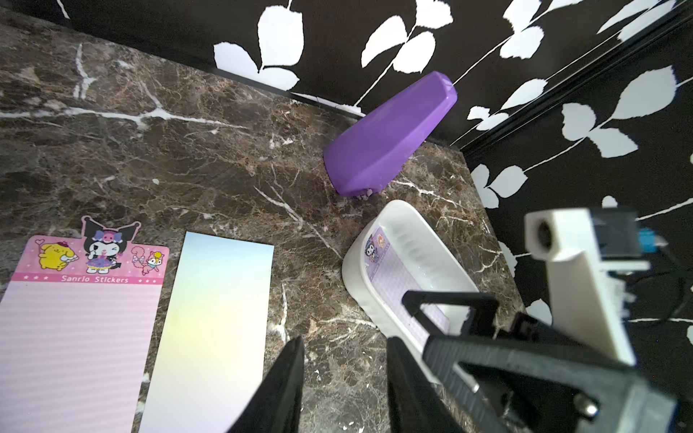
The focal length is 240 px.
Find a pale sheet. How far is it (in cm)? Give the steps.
Pixel: (214, 319)
Opposite edges: (162, 329), (264, 352)
Size in the image = √((264 - 162)² + (352 - 329)²) = 105 px
Physical size ≈ 9.7 cm
Depth = focal length · physical size / size in the image = 240 · 9.7 / 105 = 22.2 cm
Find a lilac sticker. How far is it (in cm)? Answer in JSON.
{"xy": [393, 270], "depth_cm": 39.8}
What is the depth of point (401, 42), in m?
0.419
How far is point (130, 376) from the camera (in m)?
0.198
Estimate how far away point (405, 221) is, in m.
0.392
